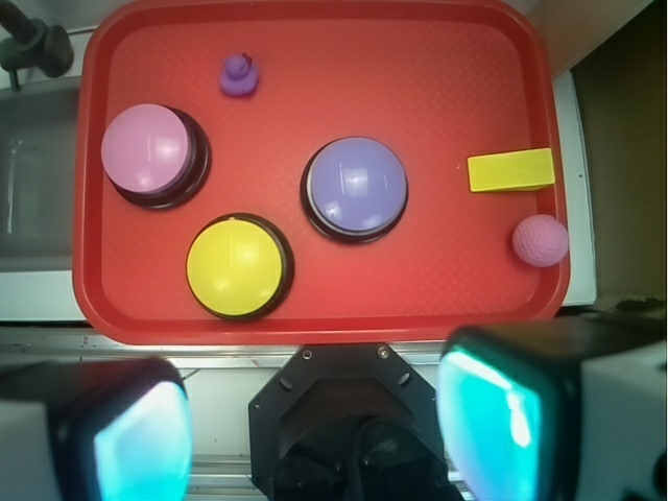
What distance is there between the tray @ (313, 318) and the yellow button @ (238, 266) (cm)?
7.8cm
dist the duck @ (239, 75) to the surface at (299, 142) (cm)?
7.2cm
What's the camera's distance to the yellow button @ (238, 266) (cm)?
24.9cm
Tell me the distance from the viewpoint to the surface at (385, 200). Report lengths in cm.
26.2cm
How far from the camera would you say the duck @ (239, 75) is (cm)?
27.6cm
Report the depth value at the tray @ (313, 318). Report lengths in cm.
28.5cm
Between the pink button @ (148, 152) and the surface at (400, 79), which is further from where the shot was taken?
the surface at (400, 79)
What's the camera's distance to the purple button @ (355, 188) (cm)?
26.0cm
